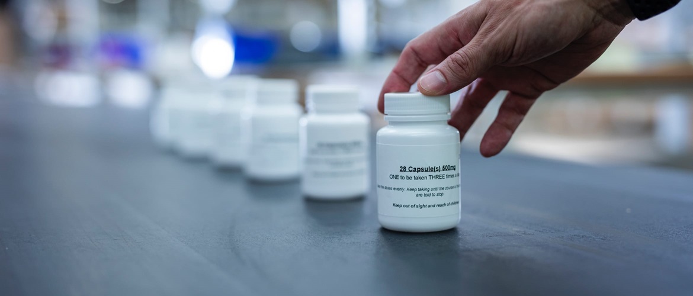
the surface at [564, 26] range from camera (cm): 53.3
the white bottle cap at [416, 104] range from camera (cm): 55.4
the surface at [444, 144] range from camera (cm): 55.3
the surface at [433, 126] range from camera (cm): 55.6
